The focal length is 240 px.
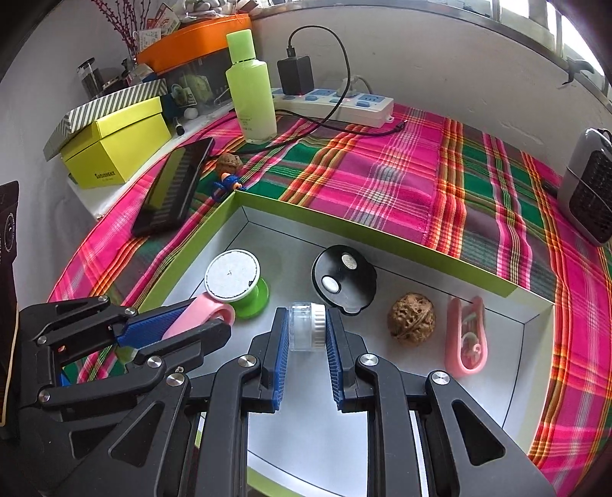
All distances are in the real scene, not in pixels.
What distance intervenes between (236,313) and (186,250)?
0.054 m

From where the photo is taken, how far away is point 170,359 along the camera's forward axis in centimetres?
8.8

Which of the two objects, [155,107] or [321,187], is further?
[155,107]

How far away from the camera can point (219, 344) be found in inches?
4.60

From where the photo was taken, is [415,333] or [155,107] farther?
[155,107]

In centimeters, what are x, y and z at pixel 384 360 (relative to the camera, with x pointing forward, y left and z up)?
(7.6, -2.9, -3.8)

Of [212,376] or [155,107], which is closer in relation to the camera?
[212,376]

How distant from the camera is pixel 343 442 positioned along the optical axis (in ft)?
0.317

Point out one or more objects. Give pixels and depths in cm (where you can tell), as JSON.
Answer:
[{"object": "small clear jar", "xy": [307, 327]}, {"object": "green-rimmed tray", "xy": [367, 229], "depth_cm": 13.2}, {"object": "black disc", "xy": [343, 281], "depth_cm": 13.0}, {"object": "pink clip", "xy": [466, 337], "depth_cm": 10.4}, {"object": "walnut", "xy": [411, 319], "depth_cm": 10.9}]

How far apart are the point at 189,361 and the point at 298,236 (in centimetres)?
11.3

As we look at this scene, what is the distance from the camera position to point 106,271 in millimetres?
192

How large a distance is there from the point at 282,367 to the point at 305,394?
0.048m

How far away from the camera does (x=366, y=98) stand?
0.909 ft

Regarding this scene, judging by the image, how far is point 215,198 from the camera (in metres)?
0.216

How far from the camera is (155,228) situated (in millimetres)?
204

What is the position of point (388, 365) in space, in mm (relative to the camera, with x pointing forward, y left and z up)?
(73, -30, -38)

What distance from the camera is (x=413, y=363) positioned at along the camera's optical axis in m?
0.115

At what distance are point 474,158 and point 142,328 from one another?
358 millimetres
